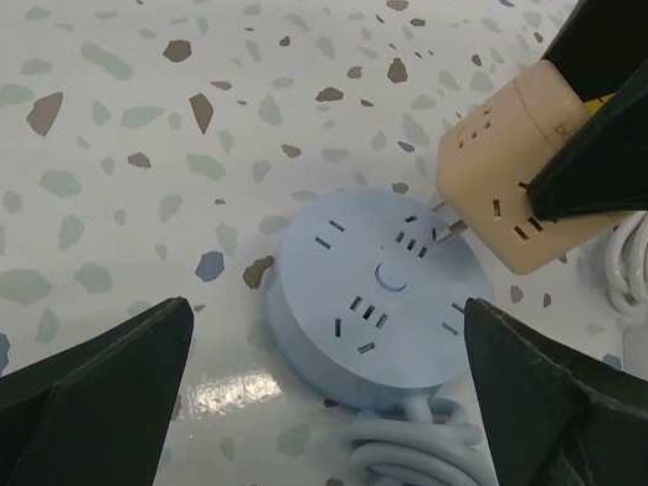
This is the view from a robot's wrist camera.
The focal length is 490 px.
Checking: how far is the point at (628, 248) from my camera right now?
About 27.5 centimetres
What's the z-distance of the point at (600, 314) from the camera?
About 27.8 centimetres
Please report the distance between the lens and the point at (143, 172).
About 24.1 centimetres
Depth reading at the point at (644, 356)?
About 25.4 centimetres
